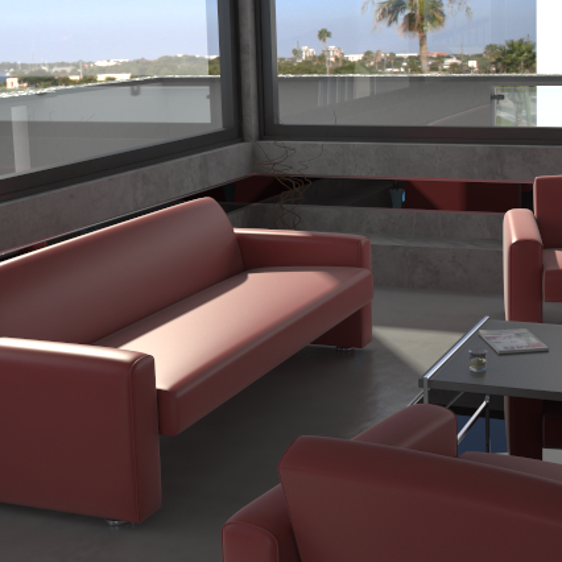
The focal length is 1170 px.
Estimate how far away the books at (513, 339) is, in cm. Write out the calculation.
Endpoints: (479, 332), (548, 349)
Actual size ≈ 32.4 cm
Size in the image = √((548 − 479)² + (349 − 332)²) = 71 px
Distance = focal length × actual size ÷ size in the image = 1170 × 32.4 ÷ 71 = 533.9 cm
